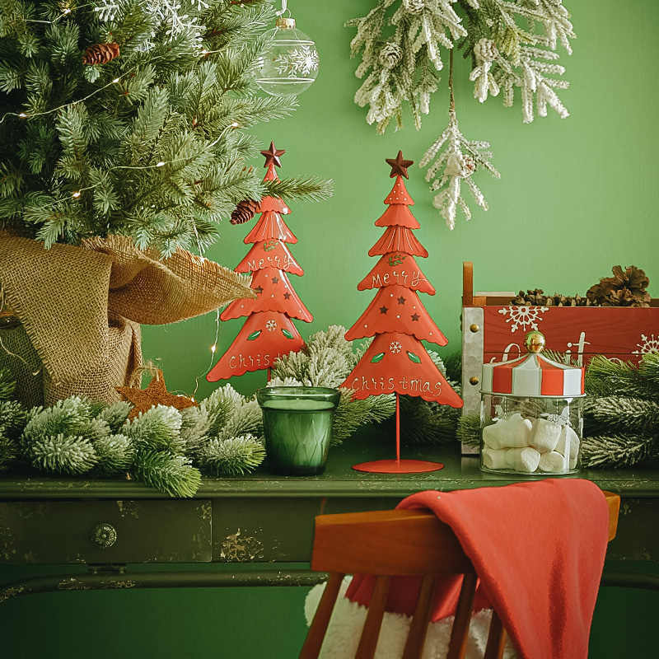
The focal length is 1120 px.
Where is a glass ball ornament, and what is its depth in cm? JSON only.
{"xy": [287, 61], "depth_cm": 158.5}
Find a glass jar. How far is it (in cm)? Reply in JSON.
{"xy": [531, 413], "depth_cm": 131.8}
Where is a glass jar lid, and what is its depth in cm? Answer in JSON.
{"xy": [533, 375], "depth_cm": 128.1}
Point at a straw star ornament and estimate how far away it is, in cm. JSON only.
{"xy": [153, 396], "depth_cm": 131.9}
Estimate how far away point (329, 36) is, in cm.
165.5
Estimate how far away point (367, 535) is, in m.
0.919
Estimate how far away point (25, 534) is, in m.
1.220
